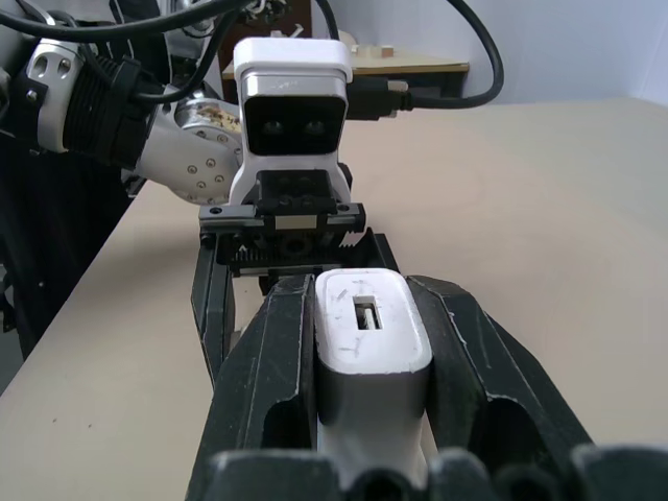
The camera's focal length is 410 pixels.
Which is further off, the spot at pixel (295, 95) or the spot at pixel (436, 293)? The spot at pixel (295, 95)
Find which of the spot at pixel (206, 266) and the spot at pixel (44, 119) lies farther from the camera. The spot at pixel (44, 119)
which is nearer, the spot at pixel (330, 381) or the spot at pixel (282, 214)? The spot at pixel (330, 381)
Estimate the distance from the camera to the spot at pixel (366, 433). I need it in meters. Around 0.082 meters
